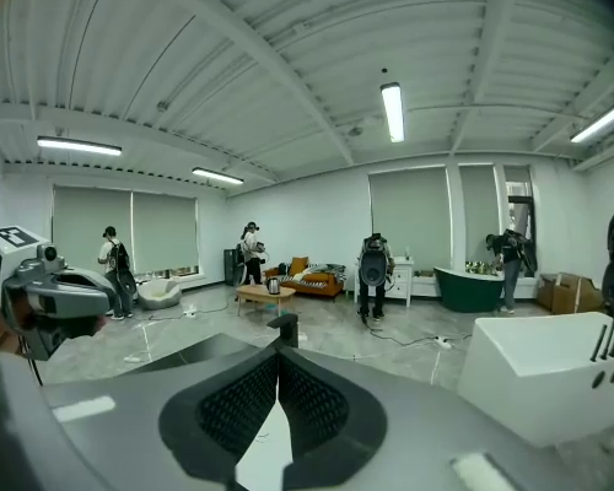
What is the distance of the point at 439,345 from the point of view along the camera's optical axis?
173.7cm

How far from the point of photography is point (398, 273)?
3.093 meters

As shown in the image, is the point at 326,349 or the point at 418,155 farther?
the point at 418,155

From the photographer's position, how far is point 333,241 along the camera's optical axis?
4.180 m

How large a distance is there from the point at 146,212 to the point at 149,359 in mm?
3617

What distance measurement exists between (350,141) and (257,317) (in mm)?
3395

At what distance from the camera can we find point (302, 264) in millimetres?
4282

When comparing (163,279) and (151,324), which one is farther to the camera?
(163,279)

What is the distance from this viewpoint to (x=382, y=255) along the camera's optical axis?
7.697 feet

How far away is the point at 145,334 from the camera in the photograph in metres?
1.800

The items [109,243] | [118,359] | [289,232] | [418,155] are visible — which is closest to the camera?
[118,359]

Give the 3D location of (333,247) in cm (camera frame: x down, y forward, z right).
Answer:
(3.8, 417.8, 59.2)

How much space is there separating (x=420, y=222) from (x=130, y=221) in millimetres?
6195

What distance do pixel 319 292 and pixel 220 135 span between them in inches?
128.53

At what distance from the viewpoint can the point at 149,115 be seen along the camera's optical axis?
1.608 metres

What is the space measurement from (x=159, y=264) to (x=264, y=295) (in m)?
3.267

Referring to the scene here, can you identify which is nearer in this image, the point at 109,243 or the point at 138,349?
the point at 138,349

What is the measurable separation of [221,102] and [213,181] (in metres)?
3.125

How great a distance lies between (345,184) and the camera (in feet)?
13.250

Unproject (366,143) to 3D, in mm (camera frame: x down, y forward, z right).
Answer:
(-1858, 3167, 1112)

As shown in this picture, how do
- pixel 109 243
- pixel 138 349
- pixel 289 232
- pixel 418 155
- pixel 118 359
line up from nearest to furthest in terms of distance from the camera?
pixel 118 359, pixel 138 349, pixel 109 243, pixel 418 155, pixel 289 232

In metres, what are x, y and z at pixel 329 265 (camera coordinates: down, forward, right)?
(0.437, 4.050, 0.499)

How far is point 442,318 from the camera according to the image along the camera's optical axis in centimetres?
240.8
